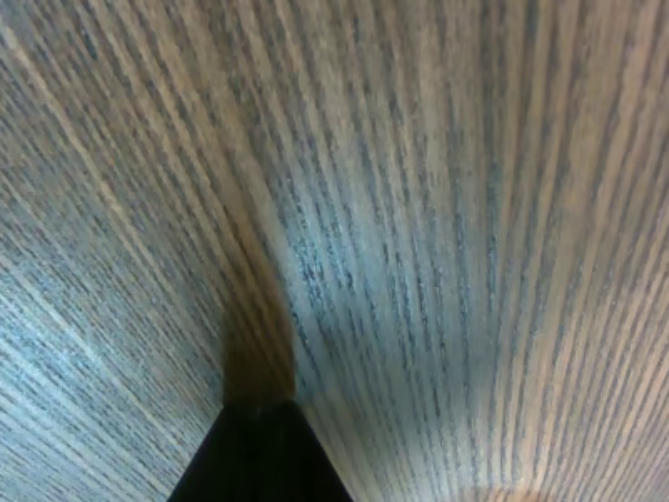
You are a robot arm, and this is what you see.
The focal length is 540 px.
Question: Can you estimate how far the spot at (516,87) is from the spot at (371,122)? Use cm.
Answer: 1.8 cm

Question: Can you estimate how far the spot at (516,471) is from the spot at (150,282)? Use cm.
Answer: 11.2 cm

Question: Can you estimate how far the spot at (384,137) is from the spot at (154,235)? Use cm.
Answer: 3.1 cm

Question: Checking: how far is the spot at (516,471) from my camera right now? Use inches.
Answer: 5.6 in

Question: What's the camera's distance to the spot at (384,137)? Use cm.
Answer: 6.7 cm

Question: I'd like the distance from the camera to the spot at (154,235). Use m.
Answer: 0.067 m

